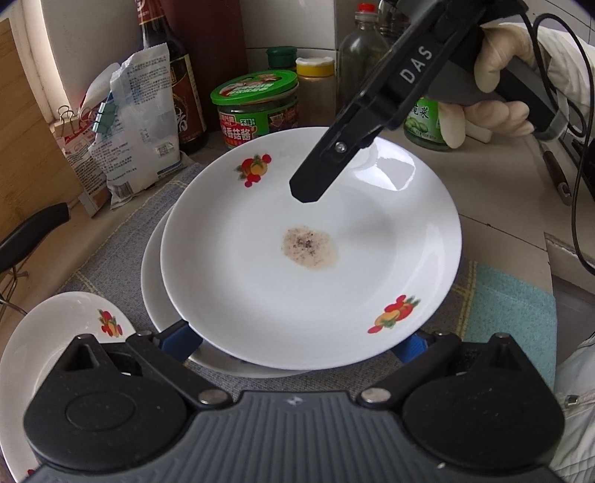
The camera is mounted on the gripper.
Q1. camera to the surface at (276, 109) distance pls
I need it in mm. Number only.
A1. 267

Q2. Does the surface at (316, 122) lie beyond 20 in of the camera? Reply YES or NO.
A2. NO

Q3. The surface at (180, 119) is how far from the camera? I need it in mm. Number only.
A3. 288

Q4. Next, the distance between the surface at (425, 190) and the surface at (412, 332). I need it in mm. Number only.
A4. 95

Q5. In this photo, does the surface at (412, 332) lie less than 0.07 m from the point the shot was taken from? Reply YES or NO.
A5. NO

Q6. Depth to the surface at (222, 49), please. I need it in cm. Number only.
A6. 29.4

